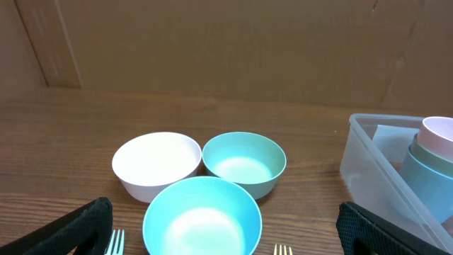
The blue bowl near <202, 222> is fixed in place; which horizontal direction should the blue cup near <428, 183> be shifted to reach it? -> left
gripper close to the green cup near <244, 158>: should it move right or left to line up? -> right
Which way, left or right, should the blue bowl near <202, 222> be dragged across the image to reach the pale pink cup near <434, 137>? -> right
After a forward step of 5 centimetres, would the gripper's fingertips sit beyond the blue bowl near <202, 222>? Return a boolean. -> False
